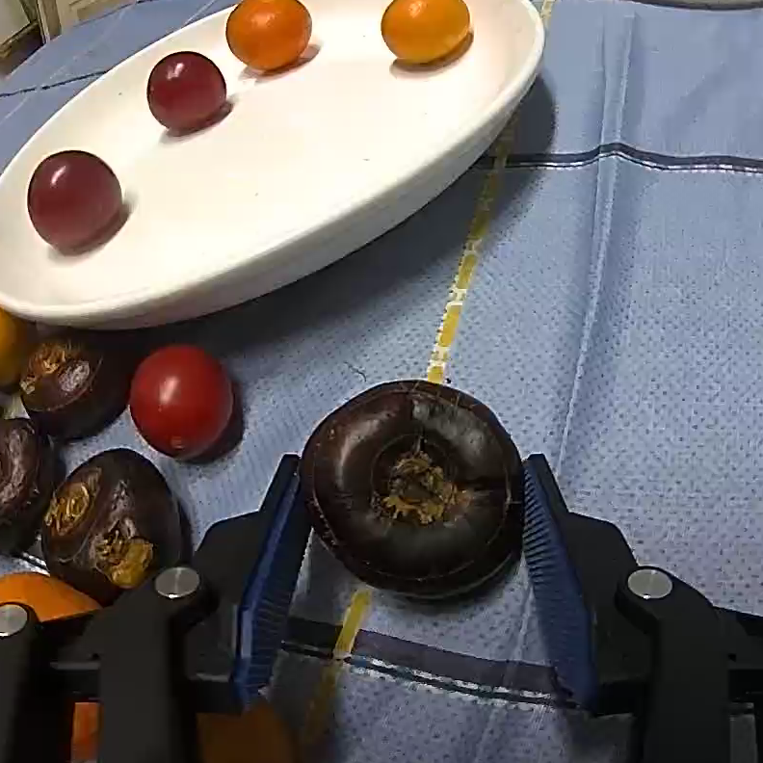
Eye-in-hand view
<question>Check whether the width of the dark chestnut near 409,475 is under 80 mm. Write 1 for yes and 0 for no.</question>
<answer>1</answer>
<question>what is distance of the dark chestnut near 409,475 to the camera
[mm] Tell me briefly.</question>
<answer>It's roughly 109 mm from the lens.</answer>
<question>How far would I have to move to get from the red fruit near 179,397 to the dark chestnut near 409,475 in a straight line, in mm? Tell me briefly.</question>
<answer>About 67 mm, straight-line.</answer>
